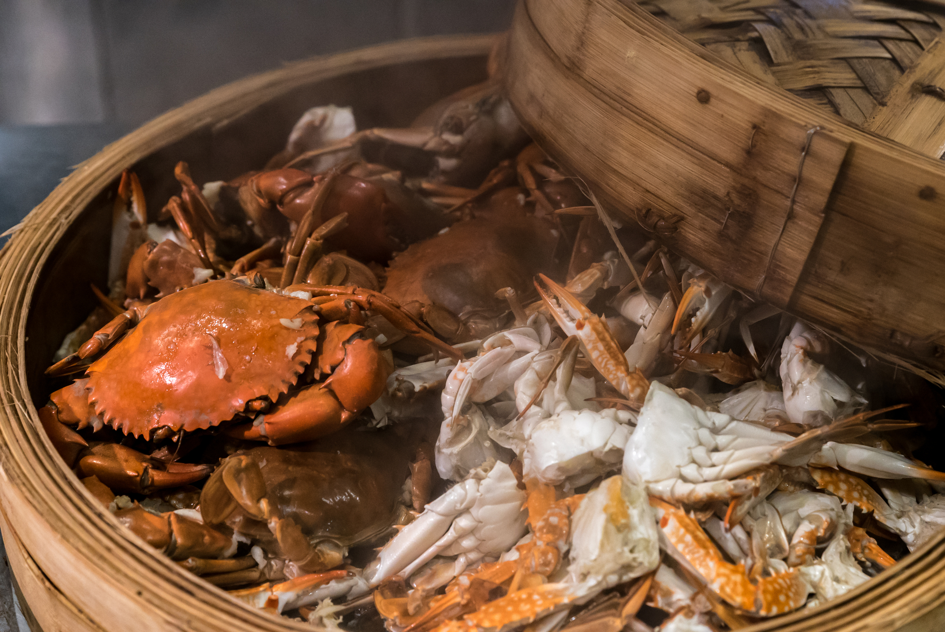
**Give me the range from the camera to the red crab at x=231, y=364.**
roughly 40.3 centimetres

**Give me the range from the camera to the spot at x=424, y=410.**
roughly 43.7 centimetres

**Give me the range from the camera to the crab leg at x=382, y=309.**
roughly 42.6 centimetres

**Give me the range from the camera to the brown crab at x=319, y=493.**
roughly 38.9 centimetres

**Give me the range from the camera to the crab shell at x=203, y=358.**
roughly 40.4 centimetres

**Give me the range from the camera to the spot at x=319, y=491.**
roughly 39.0 centimetres

